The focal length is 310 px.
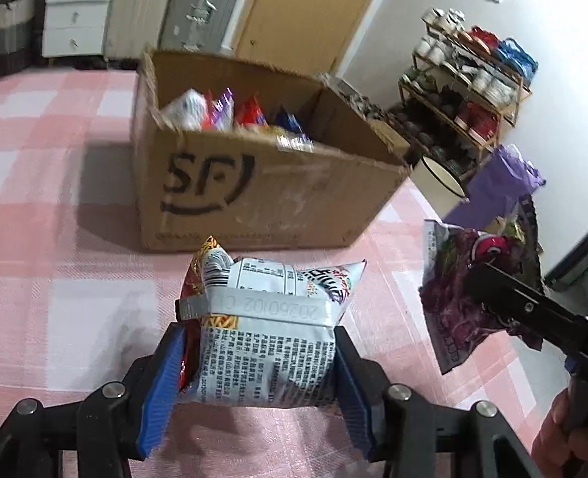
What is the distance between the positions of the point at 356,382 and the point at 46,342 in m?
0.19

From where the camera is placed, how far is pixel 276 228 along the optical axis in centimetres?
25.2

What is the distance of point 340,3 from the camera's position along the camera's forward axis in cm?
237.2

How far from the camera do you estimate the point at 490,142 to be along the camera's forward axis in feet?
5.53

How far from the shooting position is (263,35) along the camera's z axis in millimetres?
2407

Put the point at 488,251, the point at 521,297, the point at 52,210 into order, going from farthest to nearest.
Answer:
the point at 52,210 → the point at 488,251 → the point at 521,297

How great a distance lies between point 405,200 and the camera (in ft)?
1.64

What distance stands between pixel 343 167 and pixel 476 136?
6.497 ft

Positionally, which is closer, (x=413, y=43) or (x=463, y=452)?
(x=463, y=452)

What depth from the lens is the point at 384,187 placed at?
25.7cm

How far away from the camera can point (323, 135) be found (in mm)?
341

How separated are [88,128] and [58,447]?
0.37m

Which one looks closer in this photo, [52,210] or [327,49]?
[52,210]

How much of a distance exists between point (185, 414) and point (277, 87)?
0.33 m

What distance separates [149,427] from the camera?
0.06m

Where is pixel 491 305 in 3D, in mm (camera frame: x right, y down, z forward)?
(112, 34, 147)

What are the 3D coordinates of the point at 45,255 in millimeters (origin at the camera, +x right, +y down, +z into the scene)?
(-186, 9, 182)
